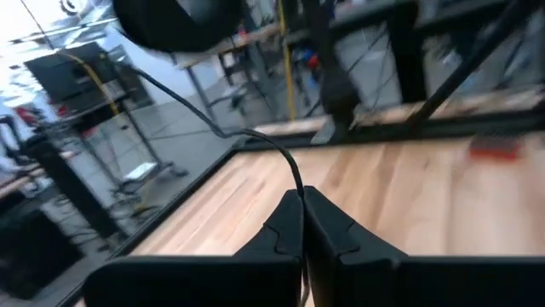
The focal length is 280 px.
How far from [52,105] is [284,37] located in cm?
230.5

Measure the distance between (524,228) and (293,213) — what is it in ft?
1.26

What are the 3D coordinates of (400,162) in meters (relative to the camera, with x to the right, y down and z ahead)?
(0.237, 0.012, 0.518)

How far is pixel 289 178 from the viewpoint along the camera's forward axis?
61.6 cm

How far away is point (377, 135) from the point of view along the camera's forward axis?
1.965 feet

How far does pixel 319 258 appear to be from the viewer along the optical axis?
7.9cm

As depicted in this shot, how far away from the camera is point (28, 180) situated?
1.89 m

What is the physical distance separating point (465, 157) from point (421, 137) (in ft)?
0.33

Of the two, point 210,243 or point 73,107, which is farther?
point 73,107

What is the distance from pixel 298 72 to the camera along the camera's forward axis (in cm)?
334.1

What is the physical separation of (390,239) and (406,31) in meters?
0.71

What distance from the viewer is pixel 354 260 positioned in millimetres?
58

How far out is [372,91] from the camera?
9.797 feet

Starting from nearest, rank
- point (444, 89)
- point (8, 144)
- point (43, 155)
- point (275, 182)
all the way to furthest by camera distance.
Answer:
point (444, 89) < point (275, 182) < point (43, 155) < point (8, 144)

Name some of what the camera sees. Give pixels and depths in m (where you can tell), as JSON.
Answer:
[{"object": "dark spool", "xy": [174, 17], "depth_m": 0.137}, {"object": "wire", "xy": [296, 177]}]

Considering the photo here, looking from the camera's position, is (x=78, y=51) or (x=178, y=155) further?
(x=178, y=155)

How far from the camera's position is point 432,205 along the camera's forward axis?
0.40 m

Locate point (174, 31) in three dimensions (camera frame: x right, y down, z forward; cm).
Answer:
(-5.1, -6.3, 14.0)
